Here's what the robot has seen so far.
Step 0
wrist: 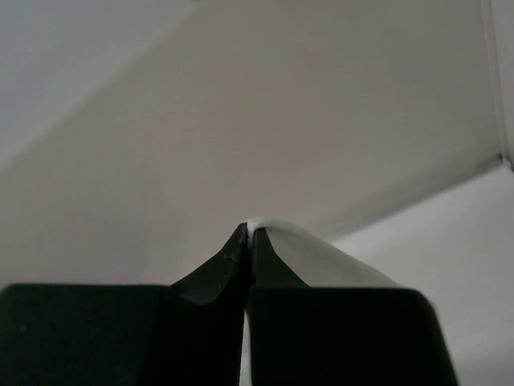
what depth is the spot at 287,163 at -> 624 millimetres.
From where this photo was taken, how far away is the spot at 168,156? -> 586 millimetres.
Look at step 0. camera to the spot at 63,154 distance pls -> 564 millimetres.
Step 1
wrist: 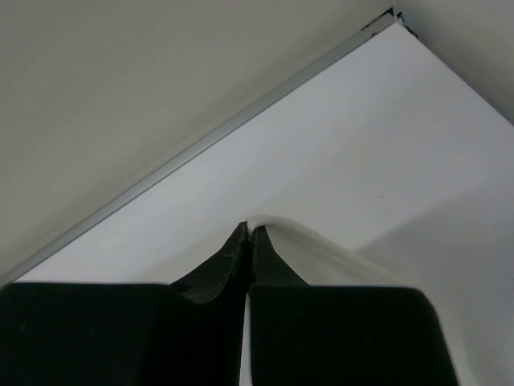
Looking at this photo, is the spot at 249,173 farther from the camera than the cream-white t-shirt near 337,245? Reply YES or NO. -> YES.
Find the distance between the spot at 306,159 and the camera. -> 426 millimetres.
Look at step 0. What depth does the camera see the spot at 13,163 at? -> 568 millimetres.
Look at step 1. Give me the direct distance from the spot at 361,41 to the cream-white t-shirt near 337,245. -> 306 millimetres.
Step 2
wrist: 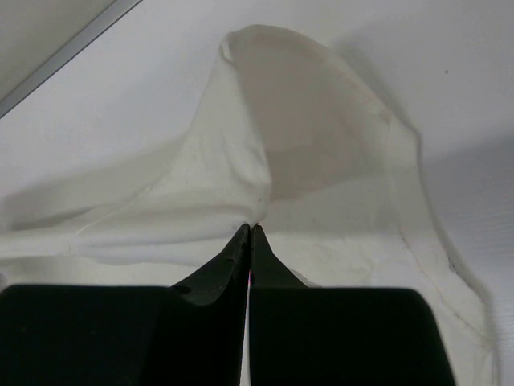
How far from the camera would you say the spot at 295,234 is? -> 295 millimetres.
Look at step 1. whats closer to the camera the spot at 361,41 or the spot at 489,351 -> The spot at 489,351.
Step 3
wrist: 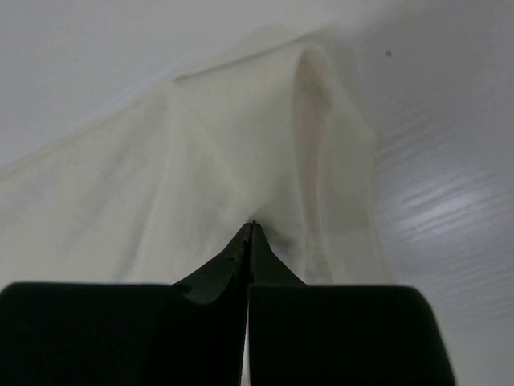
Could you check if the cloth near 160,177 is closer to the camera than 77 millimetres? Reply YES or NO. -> NO.
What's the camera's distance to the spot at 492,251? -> 143 millimetres.
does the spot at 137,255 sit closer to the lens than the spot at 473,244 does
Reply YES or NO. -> NO.
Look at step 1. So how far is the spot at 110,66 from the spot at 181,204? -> 212 millimetres.
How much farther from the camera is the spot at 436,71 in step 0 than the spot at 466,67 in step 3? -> 403 millimetres.
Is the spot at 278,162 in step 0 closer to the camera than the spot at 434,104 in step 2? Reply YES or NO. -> NO.
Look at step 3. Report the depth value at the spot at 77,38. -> 133 millimetres.
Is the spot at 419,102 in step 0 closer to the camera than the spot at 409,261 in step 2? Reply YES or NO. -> NO.
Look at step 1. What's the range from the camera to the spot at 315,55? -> 479 millimetres.
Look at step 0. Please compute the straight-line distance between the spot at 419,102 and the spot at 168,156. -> 467 millimetres.
